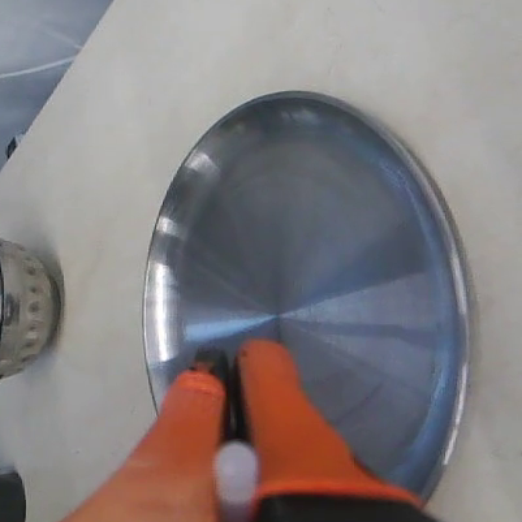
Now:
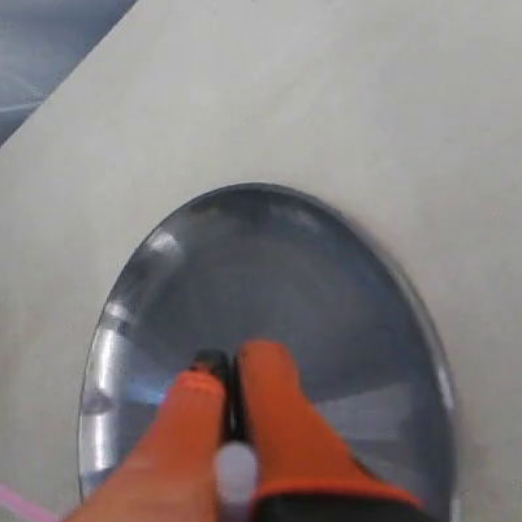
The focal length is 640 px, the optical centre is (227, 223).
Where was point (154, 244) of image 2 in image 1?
[191, 165]
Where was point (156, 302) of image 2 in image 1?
[201, 220]
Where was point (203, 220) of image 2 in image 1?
[234, 136]
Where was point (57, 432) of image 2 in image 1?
[128, 349]
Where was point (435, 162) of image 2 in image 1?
[443, 44]
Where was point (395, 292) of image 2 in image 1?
[412, 173]
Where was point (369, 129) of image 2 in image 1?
[379, 23]
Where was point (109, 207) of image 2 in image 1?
[150, 140]
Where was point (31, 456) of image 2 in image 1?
[109, 373]
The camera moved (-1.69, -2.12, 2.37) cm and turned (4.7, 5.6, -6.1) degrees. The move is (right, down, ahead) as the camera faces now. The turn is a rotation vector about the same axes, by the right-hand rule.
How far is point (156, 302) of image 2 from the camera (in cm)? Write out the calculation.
Same point in image 1: (201, 220)
Lens distortion: small
With the camera's turn undone = (201, 220) rotated by (-4.7, -5.6, 6.1) degrees = (135, 267)
Parallax in y = 267 - 302 = -35 px
Pixels from centre = 267 - 223 = 44 px
Depth = (focal length * move down - pixels from centre * move ahead) / parallax = (640 * (-2.12) - 44 * 2.37) / (-35) = (-1356.8 - 104.28) / (-35) = -1461.08 / (-35) = 41.7 cm
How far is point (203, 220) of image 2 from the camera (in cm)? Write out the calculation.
Same point in image 1: (234, 136)
Lens distortion: small
With the camera's turn undone = (234, 136) rotated by (-4.7, -5.6, 6.1) degrees = (178, 187)
Parallax in y = 187 - 220 = -33 px
Pixels from centre = 187 - 223 = -36 px
Depth = (focal length * move down - pixels from centre * move ahead) / parallax = (640 * (-2.12) - (-36) * 2.37) / (-33) = (-1356.8 - (-85.32)) / (-33) = -1271.48 / (-33) = 38.5 cm
